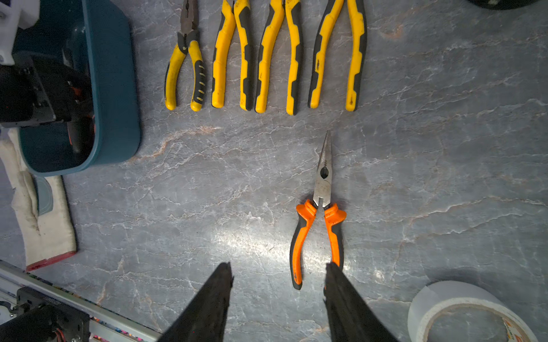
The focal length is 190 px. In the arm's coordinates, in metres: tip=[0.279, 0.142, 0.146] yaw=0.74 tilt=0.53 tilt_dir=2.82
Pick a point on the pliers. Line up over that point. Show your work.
Pliers: at (334, 214)
Where the gripper would land: (305, 216)
Error right in the picture ≈ 0.029 m
Error up in the picture ≈ 0.005 m
Picture right, in the arm's axes = (cos(yaw), sin(yaw)) = (cos(0.74), sin(0.74)) = (0.738, 0.674)
Picture up, in the arm's axes = (-sin(yaw), cos(yaw)) = (-0.674, 0.738)
Move = error right × picture right + error up × picture up = 0.029 × (0.738, 0.674) + 0.005 × (-0.674, 0.738) = (0.018, 0.023) m
Goal = tip + move = (0.279, 0.142) + (0.018, 0.023) = (0.297, 0.165) m
Length of the move = √(0.018² + 0.023²) = 0.029 m
Lined up already (within 0.02 m)? 0.029 ≥ 0.02, so no
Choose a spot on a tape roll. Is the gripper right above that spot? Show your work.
Tape roll: at (446, 296)
Where the gripper would land: (305, 216)
Error right in the picture ≈ 0.127 m
Error up in the picture ≈ -0.059 m
Picture right, in the arm's axes = (cos(yaw), sin(yaw)) = (cos(0.74), sin(0.74)) = (0.738, 0.674)
Picture up, in the arm's axes = (-sin(yaw), cos(yaw)) = (-0.674, 0.738)
Move = error right × picture right + error up × picture up = 0.127 × (0.738, 0.674) + (-0.059) × (-0.674, 0.738) = (0.133, 0.042) m
Goal = tip + move = (0.279, 0.142) + (0.133, 0.042) = (0.412, 0.184) m
Length of the move = √(0.133² + 0.042²) = 0.139 m
Lined up (within 0.02 m)? 0.139 ≥ 0.02, so no
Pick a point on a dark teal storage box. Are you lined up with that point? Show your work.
Dark teal storage box: at (122, 146)
Where the gripper would land: (305, 216)
Error right in the picture ≈ -0.252 m
Error up in the picture ≈ 0.076 m
Picture right, in the arm's axes = (cos(yaw), sin(yaw)) = (cos(0.74), sin(0.74)) = (0.738, 0.674)
Picture up, in the arm's axes = (-sin(yaw), cos(yaw)) = (-0.674, 0.738)
Move = error right × picture right + error up × picture up = -0.252 × (0.738, 0.674) + 0.076 × (-0.674, 0.738) = (-0.237, -0.114) m
Goal = tip + move = (0.279, 0.142) + (-0.237, -0.114) = (0.042, 0.028) m
Length of the move = √((-0.237)² + (-0.114)²) = 0.263 m
Lined up (within 0.02 m)? 0.263 ≥ 0.02, so no
